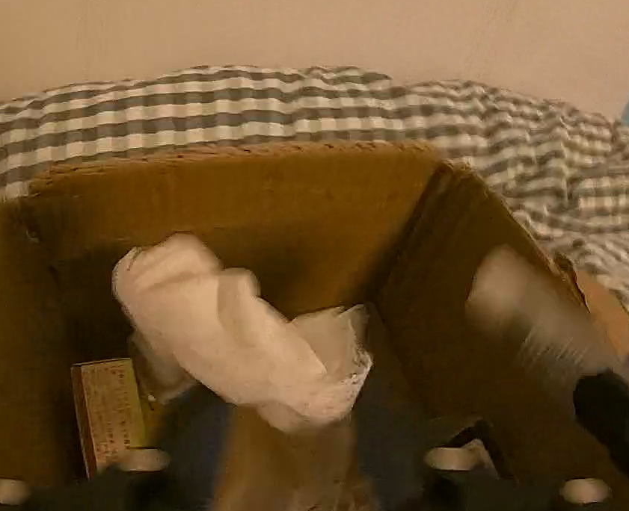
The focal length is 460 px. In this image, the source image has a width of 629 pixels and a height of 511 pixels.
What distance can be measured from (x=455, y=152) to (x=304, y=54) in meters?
0.15

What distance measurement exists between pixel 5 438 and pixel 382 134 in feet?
0.98

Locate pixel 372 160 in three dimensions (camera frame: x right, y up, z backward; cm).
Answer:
(2.9, 4.7, -22.5)

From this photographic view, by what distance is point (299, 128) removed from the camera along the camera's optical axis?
1.000 ft

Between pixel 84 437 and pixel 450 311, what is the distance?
20.3cm

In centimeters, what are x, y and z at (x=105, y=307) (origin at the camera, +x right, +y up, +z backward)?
(-11.4, -2.9, -23.4)

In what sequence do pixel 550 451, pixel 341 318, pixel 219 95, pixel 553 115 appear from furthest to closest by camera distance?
pixel 553 115 → pixel 341 318 → pixel 219 95 → pixel 550 451

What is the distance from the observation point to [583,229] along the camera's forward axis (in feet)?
1.18

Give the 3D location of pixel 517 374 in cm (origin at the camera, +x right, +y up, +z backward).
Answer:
(10.4, -6.0, -21.2)

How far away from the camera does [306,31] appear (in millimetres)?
347

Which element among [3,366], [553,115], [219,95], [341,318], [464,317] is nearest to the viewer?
[3,366]

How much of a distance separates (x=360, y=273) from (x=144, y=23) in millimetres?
240

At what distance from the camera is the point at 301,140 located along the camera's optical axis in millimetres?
303

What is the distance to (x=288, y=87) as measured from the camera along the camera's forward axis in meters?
0.32

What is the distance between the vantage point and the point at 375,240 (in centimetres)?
27.8

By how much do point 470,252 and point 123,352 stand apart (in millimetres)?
212

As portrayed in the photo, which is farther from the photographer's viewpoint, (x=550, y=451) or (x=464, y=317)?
(x=464, y=317)

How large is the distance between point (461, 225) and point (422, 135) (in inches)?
4.95

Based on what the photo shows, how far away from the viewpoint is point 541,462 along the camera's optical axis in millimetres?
197

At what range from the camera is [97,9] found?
269 millimetres

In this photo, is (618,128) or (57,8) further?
(618,128)

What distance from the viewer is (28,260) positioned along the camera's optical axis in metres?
0.17

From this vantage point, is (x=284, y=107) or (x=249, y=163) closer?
(x=249, y=163)
